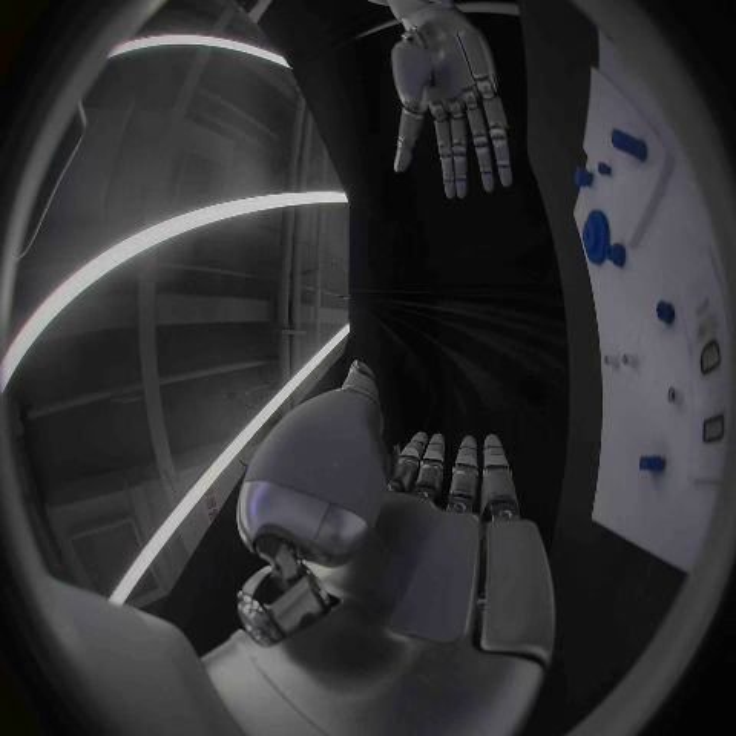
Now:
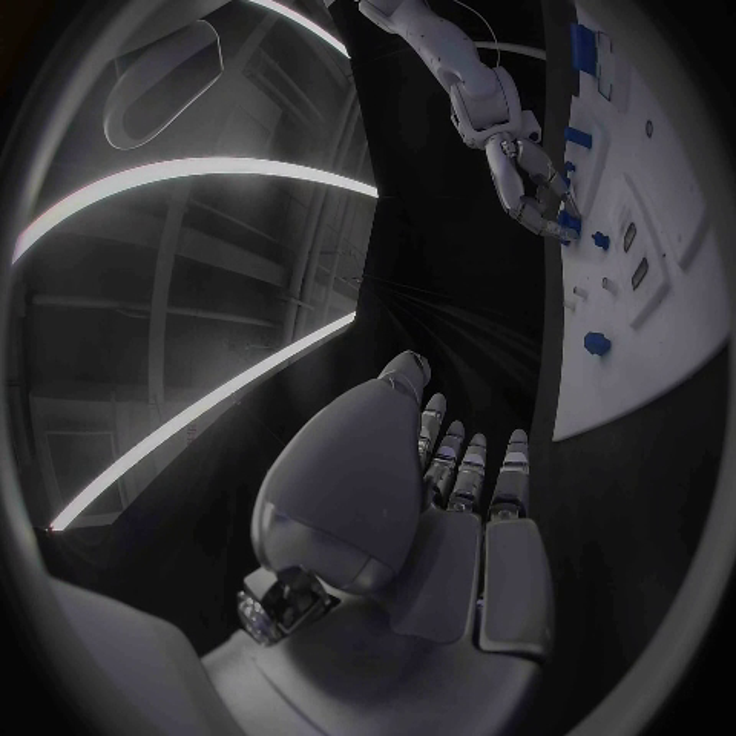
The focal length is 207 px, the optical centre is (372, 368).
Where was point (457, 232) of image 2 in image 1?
[439, 220]
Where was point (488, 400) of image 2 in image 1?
[503, 399]
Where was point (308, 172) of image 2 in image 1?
[273, 199]
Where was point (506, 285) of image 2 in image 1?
[501, 265]
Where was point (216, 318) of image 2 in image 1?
[211, 373]
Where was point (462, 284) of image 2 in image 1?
[454, 275]
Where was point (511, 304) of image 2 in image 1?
[509, 284]
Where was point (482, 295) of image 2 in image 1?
[477, 281]
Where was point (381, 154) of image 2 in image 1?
[343, 159]
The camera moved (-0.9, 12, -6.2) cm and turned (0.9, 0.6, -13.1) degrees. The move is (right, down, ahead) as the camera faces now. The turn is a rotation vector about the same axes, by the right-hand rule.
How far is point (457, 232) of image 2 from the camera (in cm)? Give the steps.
Match in image 1: (439, 220)
Lens distortion: too large to triangulate
Estimated depth ≈ 114.9 cm
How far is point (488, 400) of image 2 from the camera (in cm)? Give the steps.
Match in image 1: (503, 399)
Lens distortion: too large to triangulate
Estimated depth ≈ 81.4 cm
